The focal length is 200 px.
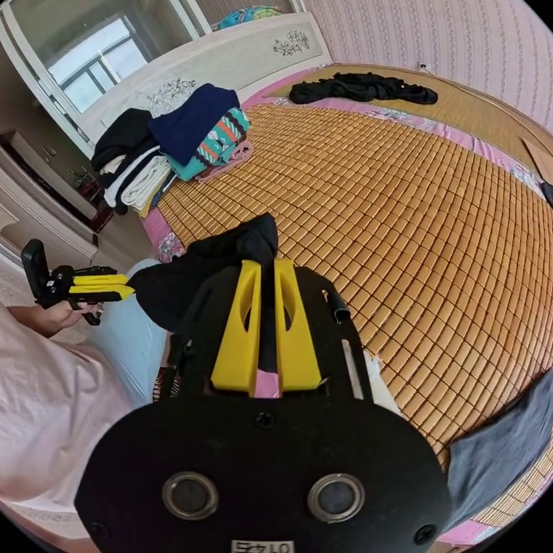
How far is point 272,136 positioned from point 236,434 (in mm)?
845

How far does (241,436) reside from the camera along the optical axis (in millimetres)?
43

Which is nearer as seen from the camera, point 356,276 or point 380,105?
point 356,276

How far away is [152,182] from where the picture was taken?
646 mm

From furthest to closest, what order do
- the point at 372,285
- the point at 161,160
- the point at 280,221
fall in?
the point at 161,160 > the point at 280,221 > the point at 372,285

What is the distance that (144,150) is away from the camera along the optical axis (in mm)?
535

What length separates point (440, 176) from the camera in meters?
0.386

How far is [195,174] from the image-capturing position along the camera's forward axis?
59.7cm

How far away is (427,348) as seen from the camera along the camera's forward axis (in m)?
0.270

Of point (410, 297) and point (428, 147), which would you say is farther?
point (428, 147)

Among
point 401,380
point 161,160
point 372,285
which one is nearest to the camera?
point 401,380

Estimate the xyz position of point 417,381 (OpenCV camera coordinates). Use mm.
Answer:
(222, 169, 256)

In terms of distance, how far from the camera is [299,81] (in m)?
0.907

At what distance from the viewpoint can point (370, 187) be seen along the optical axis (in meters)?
0.442

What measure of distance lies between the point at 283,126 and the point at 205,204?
47.2cm

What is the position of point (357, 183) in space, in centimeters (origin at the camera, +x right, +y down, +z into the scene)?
(20.8, -22.9, 45.7)

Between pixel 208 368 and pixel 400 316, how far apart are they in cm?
34.0

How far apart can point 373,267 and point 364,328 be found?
0.118 meters

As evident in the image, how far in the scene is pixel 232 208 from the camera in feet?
1.758

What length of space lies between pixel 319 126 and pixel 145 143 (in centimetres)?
63.3

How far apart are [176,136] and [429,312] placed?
81.1cm

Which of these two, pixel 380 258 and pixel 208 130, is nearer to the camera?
pixel 380 258

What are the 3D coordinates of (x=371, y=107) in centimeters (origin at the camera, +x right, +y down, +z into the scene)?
(40.6, -68.2, 60.3)
